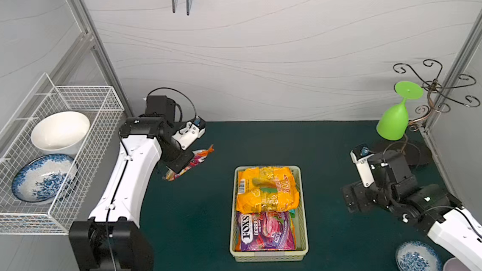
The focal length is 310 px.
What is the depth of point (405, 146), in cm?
110.4
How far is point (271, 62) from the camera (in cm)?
109.2
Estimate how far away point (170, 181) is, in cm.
86.4
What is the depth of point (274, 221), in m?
0.887
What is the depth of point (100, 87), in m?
0.773
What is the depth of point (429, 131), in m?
1.293
